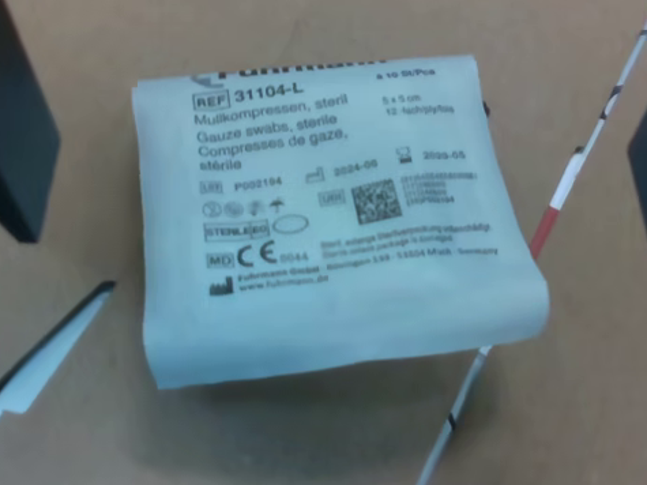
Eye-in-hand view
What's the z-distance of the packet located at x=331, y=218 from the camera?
roughly 15.7 centimeters
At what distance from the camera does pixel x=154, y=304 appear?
roughly 14.9 centimeters
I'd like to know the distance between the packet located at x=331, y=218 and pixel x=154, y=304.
roughly 3.6 centimeters
